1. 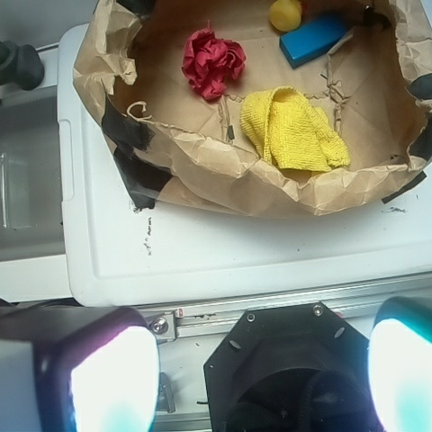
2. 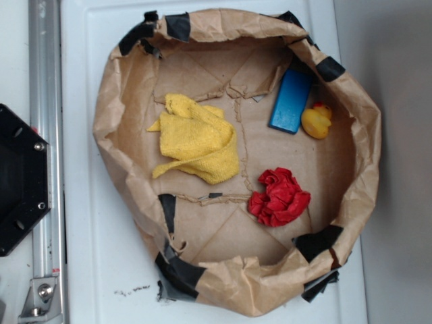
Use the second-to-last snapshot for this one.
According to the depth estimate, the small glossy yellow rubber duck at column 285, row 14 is 10.4 inches from the camera.
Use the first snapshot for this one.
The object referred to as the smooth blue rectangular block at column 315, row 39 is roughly 2.6 inches long.
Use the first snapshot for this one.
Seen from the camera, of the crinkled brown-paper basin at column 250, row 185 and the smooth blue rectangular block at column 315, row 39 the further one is the smooth blue rectangular block.
